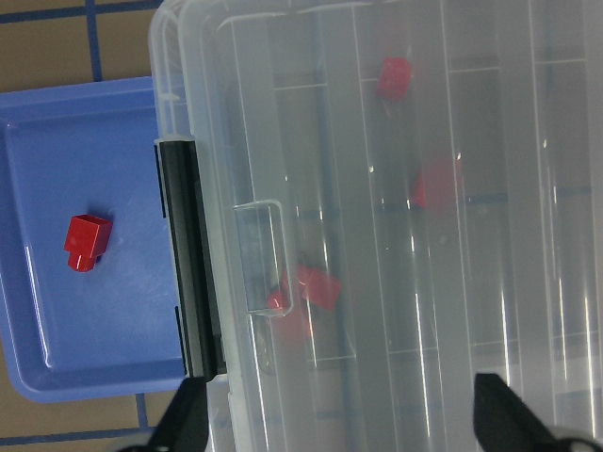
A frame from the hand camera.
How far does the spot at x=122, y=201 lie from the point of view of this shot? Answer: About 48.0 centimeters.
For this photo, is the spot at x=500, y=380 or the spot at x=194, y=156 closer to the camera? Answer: The spot at x=500, y=380.
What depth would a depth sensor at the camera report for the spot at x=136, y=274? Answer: About 48.9 centimeters.
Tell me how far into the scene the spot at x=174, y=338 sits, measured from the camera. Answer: About 49.7 centimeters.
